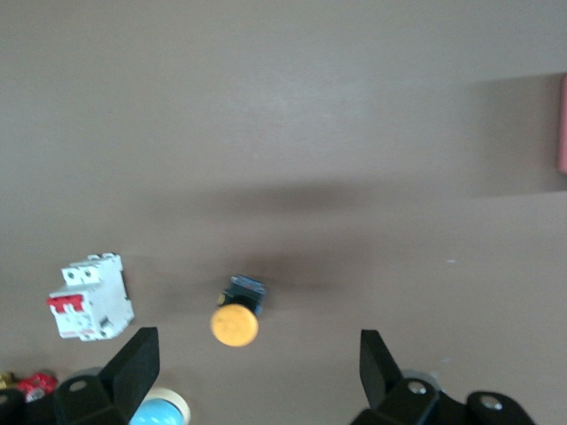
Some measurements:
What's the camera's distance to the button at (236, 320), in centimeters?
29.5
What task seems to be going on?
A gripper seems to be hovering over small objects, perhaps to pick one up.
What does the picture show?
A plain grey surface seen from above with a few small objects on it, including a white device with a red part and a dark item with a round orange top, and two black gripper fingers at the bottom edge.
